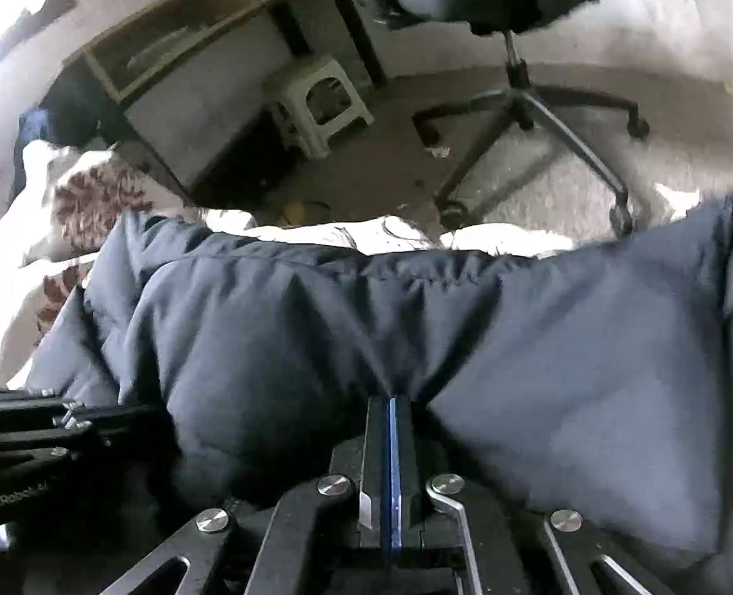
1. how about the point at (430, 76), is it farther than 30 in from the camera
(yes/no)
yes
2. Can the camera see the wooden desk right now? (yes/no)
yes
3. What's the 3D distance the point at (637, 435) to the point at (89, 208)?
24.0 in
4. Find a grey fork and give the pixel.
I don't see any grey fork in this image.
